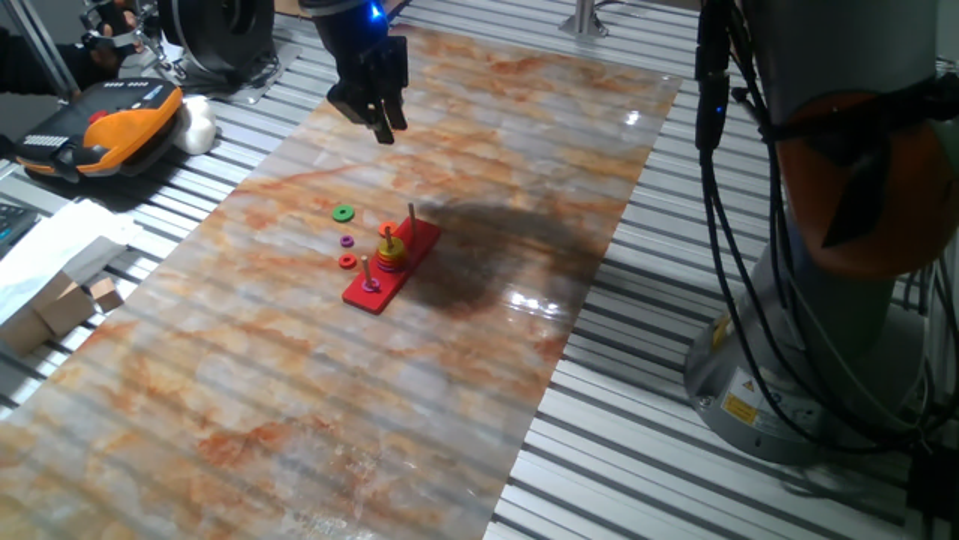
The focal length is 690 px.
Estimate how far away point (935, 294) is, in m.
0.49
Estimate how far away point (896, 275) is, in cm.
48.4
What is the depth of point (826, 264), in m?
0.51
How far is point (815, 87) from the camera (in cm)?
46.7
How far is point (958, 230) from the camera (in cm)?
46.8
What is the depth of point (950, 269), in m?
0.48
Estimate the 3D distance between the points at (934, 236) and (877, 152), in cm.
7.0
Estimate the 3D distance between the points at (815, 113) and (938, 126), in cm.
7.3
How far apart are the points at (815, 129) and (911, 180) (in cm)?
6.9
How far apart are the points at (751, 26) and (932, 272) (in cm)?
21.4
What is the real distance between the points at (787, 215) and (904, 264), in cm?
8.4
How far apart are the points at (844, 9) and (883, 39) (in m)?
0.03
